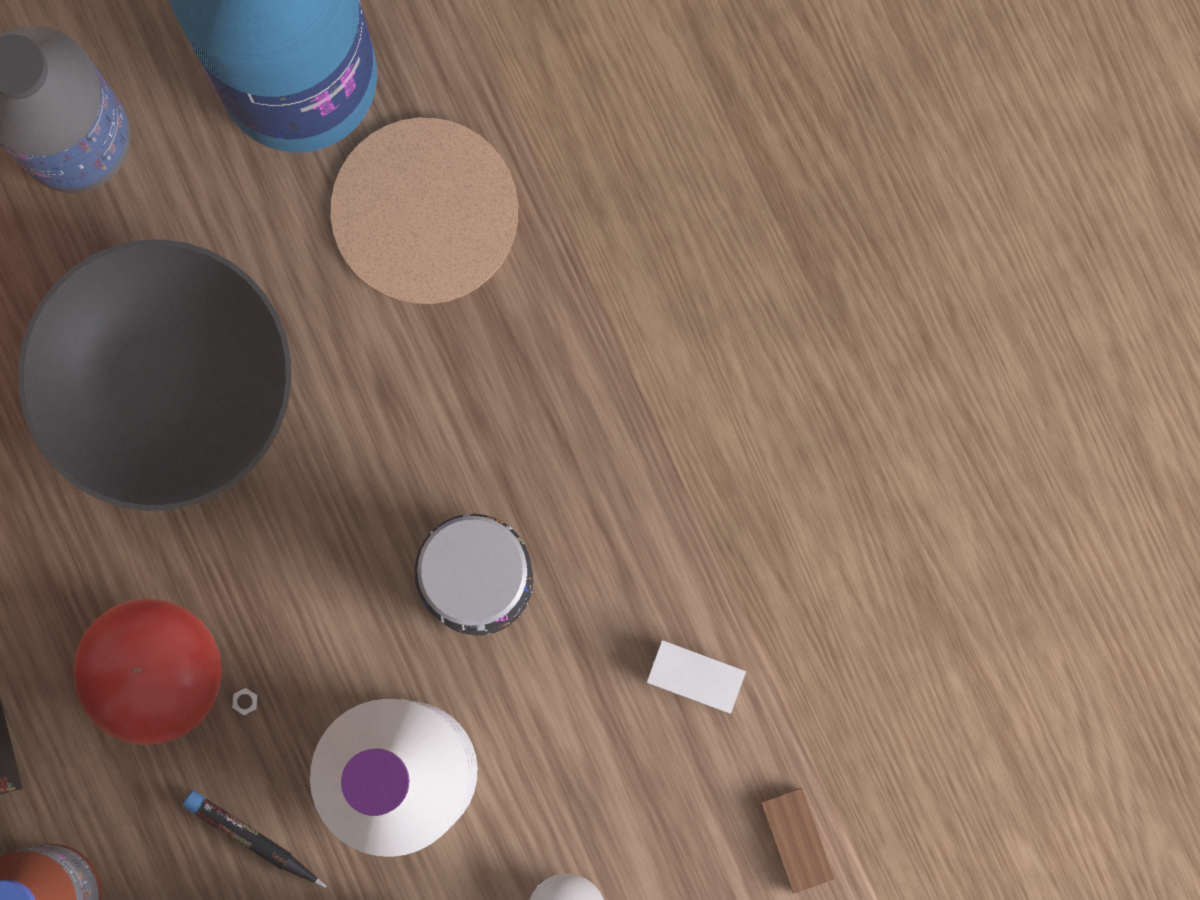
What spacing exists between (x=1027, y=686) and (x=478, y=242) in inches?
33.57

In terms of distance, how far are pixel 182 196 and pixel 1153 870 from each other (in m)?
1.052

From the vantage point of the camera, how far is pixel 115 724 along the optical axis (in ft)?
5.341

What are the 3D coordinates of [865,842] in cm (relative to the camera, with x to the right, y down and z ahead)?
(20.4, 30.2, 238.9)

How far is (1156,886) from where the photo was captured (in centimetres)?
238.9

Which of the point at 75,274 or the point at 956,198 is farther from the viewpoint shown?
the point at 956,198

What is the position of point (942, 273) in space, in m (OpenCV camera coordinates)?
(0.268, -0.138, 2.428)

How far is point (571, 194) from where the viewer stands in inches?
95.65

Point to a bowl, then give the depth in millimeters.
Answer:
[154, 375], 1699 millimeters

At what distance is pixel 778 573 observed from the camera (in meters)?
2.406

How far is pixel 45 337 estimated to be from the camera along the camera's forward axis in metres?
1.674

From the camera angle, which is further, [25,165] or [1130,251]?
[1130,251]

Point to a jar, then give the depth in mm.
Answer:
(474, 574), 1579 mm

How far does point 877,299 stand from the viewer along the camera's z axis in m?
2.426

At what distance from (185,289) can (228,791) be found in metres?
0.274

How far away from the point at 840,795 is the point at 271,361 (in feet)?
2.819

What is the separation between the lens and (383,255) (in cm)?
170.6

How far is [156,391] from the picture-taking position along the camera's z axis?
169.8 cm

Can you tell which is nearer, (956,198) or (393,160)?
(393,160)
